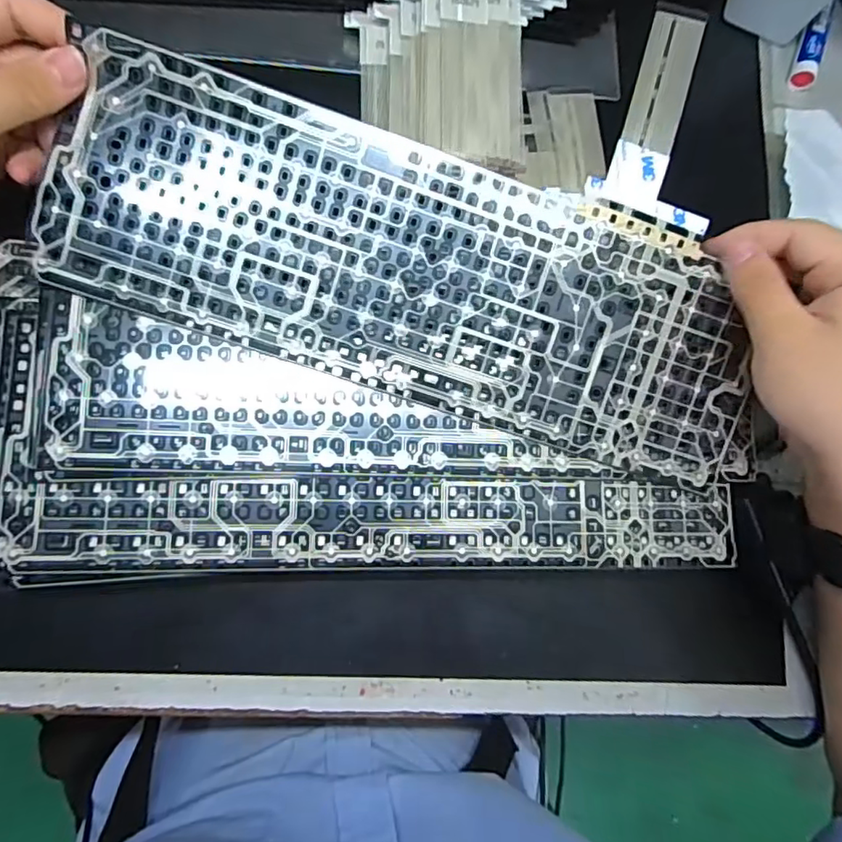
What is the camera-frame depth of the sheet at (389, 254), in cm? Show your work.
Edge pixels: (54, 150), (746, 376)
Actual span across the view: about 36.6 cm
Span in pixels = sqrt((746 - 54)^2 + (376 - 150)^2) = 728 px
Focal length: about 550 px
Distance from the camera = focal length * actual span / span in pixels = 550 * 36.6 / 728 = 27.7 cm
